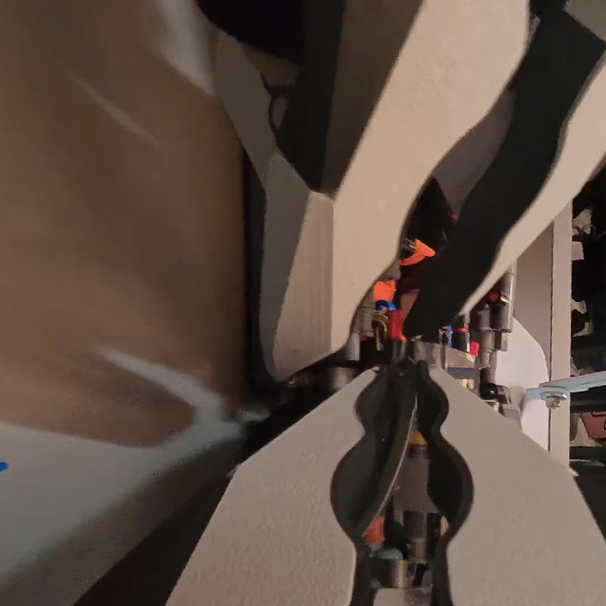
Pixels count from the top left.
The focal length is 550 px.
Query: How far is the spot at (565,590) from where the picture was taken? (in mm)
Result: The distance from the camera to the spot at (565,590) is 62 mm.
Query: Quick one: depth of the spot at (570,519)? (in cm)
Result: Relative to the camera, the spot at (570,519) sits at a depth of 7.4 cm.
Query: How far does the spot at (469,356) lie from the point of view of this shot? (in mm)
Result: The distance between the lens and the spot at (469,356) is 201 mm.
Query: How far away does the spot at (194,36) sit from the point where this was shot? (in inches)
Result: The spot at (194,36) appears at a camera distance of 7.3 in.
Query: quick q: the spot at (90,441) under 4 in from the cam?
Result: No.
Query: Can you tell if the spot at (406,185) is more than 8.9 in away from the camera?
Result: No.
